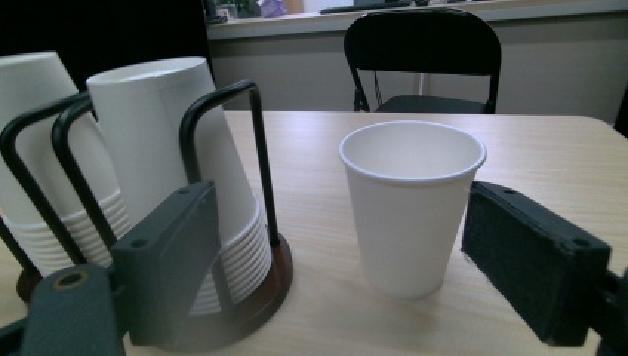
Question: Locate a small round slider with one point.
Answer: No small round slider in view, so I can't say.

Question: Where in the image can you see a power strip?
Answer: I can't spot any power strip.

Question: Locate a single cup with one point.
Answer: (409, 206)

